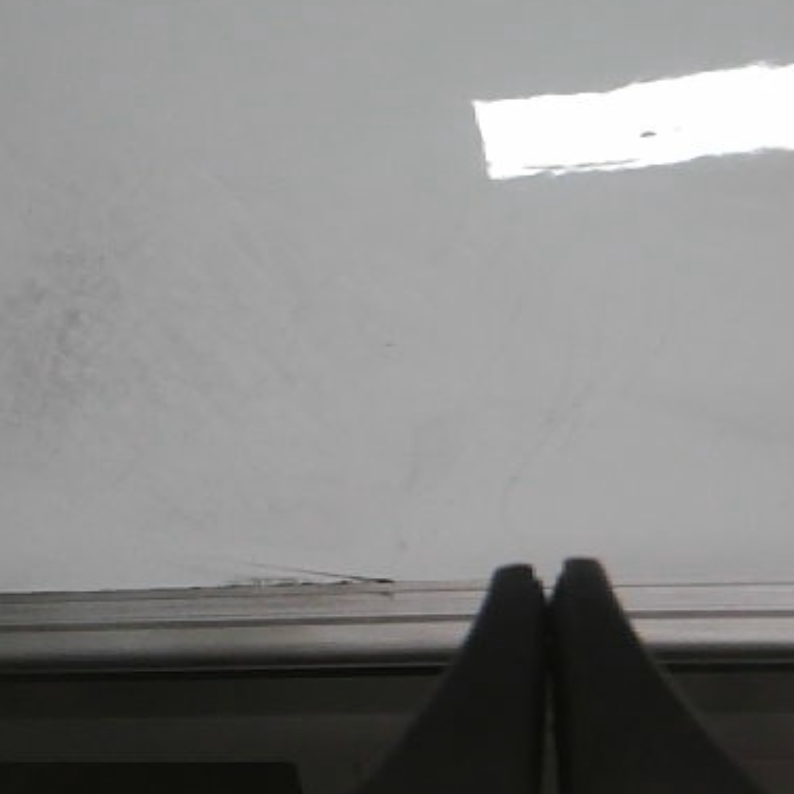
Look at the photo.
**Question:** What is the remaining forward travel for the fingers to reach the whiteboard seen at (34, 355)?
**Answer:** 209 mm.

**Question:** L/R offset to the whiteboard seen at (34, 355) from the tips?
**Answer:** Left by 158 mm.

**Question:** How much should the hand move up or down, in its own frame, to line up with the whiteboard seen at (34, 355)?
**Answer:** Down by 44 mm.

